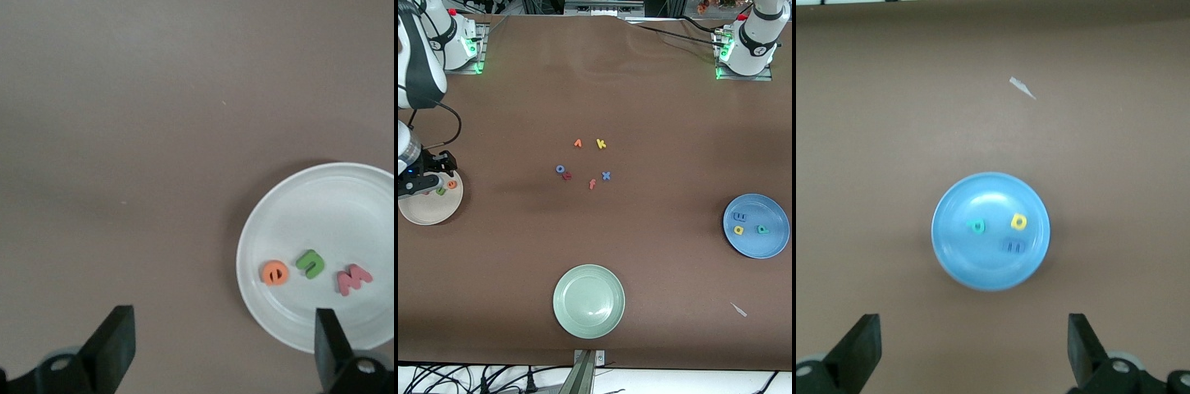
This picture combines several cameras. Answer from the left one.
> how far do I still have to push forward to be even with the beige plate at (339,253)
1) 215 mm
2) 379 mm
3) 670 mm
1
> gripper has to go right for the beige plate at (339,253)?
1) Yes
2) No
1
